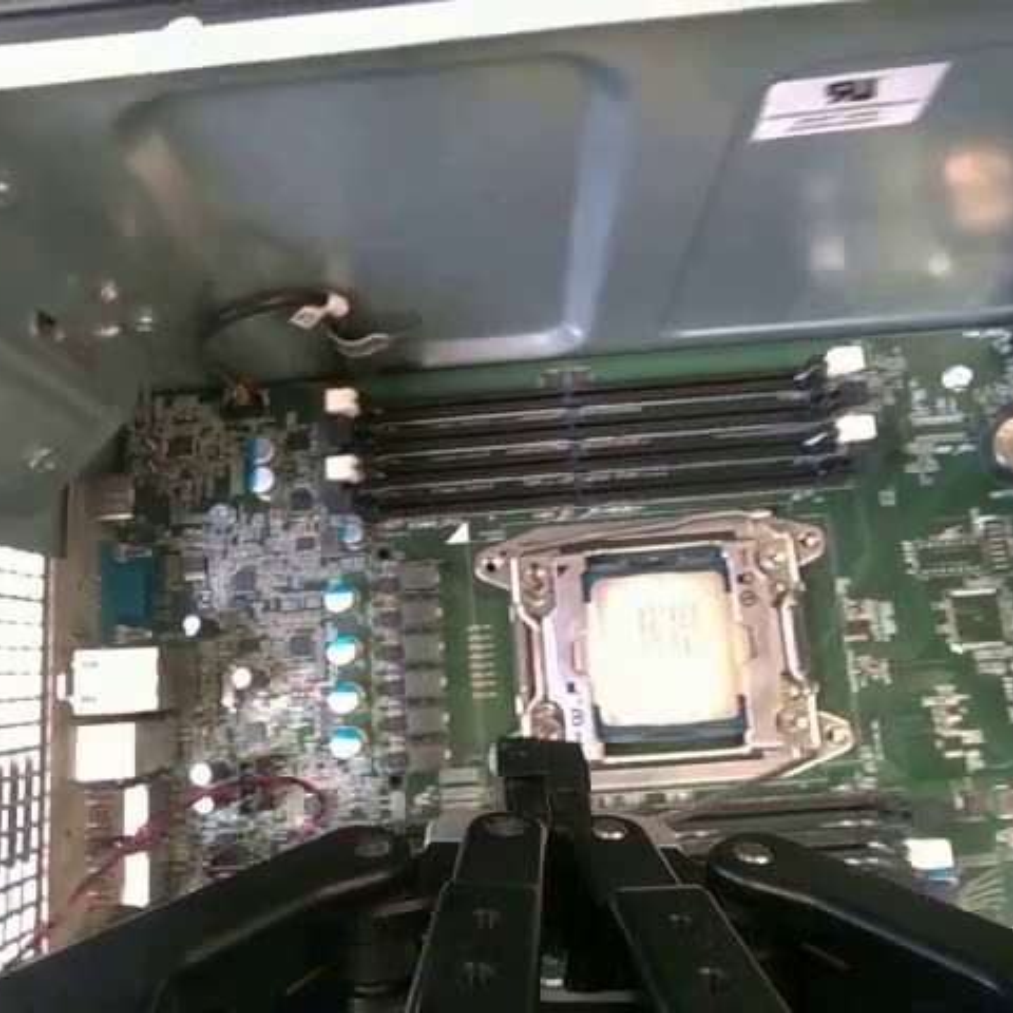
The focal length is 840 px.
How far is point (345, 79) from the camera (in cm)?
13.9
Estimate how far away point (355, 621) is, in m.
0.25
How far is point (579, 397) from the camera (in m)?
0.25
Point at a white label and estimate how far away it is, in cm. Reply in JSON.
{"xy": [855, 100], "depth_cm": 14.9}
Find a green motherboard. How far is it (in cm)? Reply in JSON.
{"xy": [319, 518], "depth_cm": 25.5}
